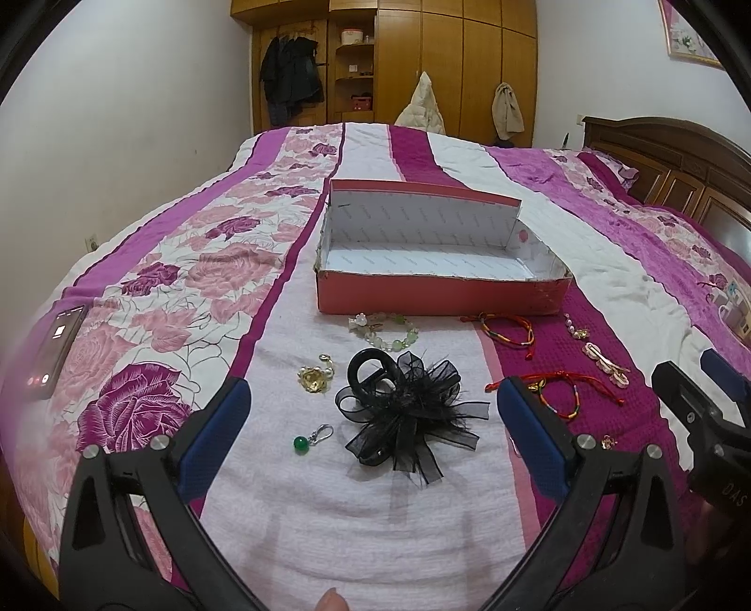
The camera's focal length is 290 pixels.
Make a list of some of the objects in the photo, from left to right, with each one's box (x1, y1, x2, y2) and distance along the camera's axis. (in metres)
- black jacket: [260, 37, 324, 127]; 2.203 m
- green bead earring: [293, 424, 334, 454]; 0.160 m
- gold pendant: [298, 354, 335, 393]; 0.204 m
- red cardboard box: [315, 180, 572, 316]; 0.380 m
- black ribbon hair tie: [335, 348, 489, 484]; 0.155 m
- white jacket: [395, 72, 445, 134]; 2.089 m
- red braided bracelet: [485, 370, 625, 421]; 0.200 m

